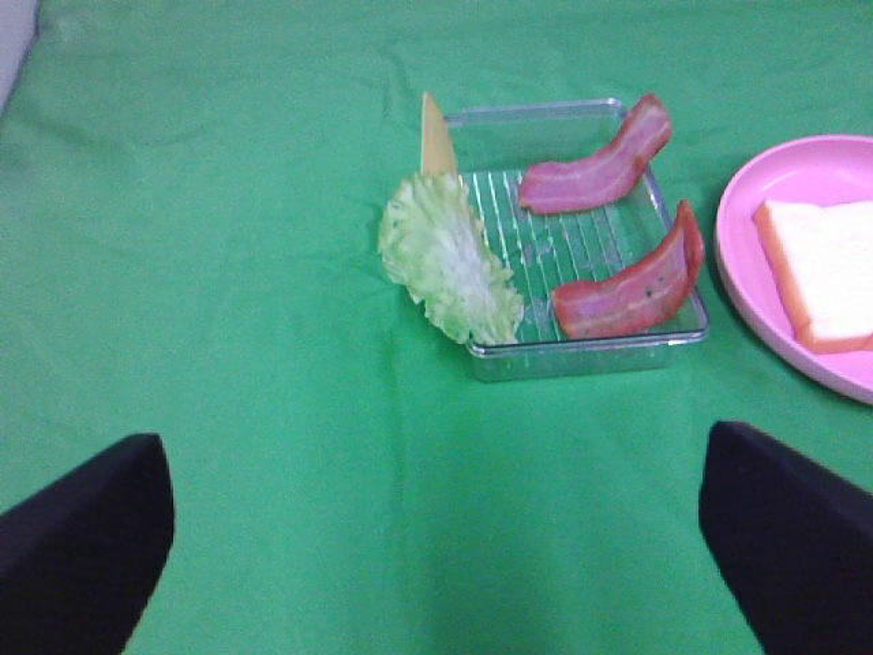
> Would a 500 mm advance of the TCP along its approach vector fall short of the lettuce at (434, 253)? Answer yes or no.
no
